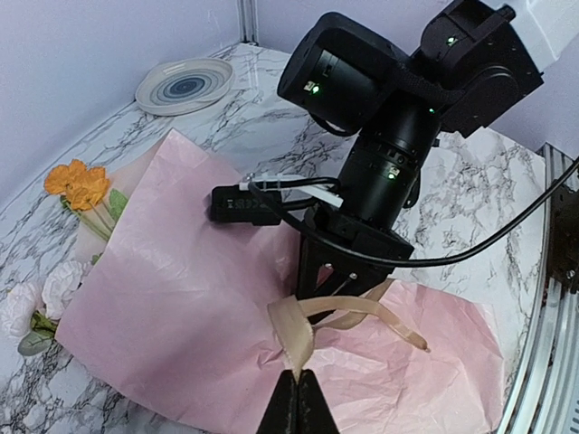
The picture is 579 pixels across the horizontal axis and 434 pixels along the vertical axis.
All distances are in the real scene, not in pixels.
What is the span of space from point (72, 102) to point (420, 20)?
25.53 inches

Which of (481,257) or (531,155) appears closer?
(481,257)

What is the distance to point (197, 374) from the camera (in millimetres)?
207

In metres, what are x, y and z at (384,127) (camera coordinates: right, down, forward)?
(0.063, -0.067, 0.203)

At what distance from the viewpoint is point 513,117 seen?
0.458 m

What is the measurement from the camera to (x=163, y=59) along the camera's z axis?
0.535 metres

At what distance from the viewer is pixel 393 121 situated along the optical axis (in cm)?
19.9

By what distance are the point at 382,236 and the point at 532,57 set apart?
155 mm

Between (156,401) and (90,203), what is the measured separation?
10.33 inches

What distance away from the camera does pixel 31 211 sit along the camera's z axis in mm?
350

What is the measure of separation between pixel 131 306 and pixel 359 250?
0.160m

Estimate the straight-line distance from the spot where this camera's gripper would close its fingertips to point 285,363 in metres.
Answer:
0.134

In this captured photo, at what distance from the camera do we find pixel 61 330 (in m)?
0.196

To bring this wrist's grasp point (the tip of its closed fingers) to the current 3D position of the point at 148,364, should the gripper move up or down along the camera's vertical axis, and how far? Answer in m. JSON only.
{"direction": "down", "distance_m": 0.052}

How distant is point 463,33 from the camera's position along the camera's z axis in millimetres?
145

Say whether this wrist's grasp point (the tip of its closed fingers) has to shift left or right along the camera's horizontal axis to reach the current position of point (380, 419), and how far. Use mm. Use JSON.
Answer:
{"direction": "right", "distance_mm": 63}

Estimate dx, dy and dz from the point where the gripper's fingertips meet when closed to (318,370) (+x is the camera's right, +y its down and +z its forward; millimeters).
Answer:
(18, 62, 127)

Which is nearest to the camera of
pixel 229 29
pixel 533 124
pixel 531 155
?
pixel 531 155

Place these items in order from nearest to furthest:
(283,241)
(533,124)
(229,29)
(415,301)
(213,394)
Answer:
1. (213,394)
2. (415,301)
3. (283,241)
4. (533,124)
5. (229,29)

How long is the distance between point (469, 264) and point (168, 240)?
11.74 inches

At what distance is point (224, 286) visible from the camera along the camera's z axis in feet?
0.687

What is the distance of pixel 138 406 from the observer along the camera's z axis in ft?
0.712

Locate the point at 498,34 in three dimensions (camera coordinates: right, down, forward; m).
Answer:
(0.114, -0.106, 0.123)

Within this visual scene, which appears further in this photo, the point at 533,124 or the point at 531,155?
the point at 533,124

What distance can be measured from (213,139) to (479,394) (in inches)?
17.18

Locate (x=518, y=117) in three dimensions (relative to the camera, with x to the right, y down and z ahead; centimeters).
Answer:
(42.7, -20.1, 45.1)

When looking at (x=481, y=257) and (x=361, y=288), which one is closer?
(x=361, y=288)
